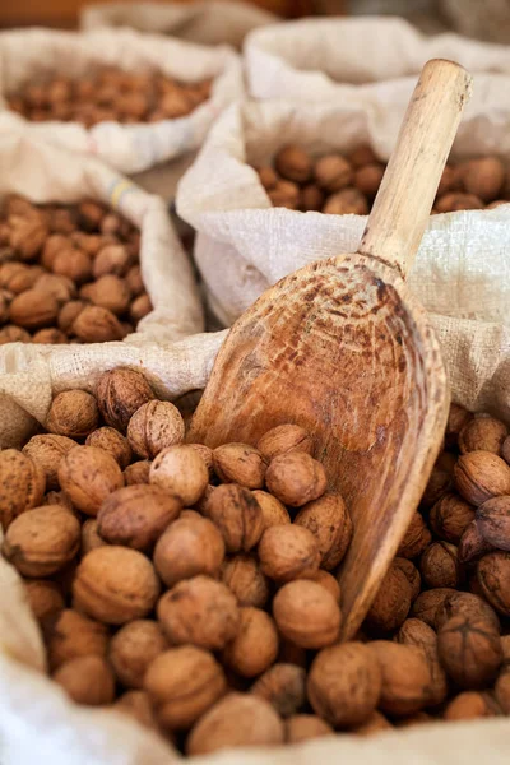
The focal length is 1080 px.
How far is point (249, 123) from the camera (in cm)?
67.8
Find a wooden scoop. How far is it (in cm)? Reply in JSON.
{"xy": [356, 356], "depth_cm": 49.5}
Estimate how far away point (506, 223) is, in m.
0.536
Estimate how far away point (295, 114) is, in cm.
68.7
